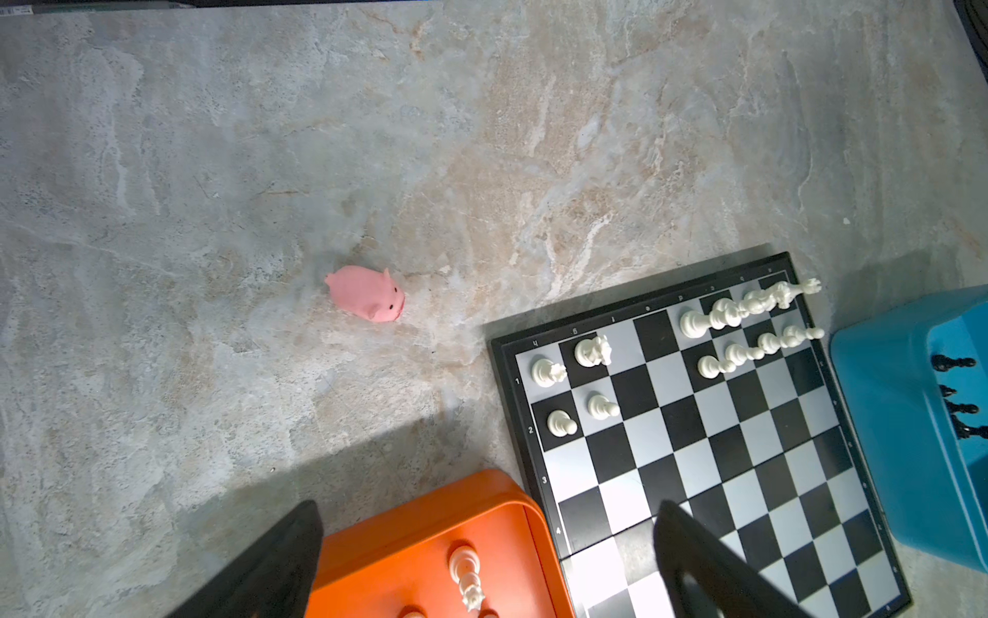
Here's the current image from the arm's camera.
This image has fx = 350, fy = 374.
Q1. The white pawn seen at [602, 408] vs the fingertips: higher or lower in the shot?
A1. higher

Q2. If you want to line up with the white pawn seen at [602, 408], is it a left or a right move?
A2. right

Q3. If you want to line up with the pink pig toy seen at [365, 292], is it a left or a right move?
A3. left

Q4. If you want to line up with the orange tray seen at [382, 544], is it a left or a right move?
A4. left

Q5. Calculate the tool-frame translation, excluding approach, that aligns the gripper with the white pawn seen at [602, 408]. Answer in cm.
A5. right 8.2 cm, then down 7.3 cm

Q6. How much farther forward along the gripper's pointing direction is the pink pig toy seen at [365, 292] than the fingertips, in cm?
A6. 14.2 cm

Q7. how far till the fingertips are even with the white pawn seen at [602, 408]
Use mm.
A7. 127 mm

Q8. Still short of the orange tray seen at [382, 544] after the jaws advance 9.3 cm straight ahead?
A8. no

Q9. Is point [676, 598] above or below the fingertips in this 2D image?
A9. below

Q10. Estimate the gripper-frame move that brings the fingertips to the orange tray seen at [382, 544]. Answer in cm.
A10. left 5.3 cm, then down 9.3 cm, then forward 5.3 cm

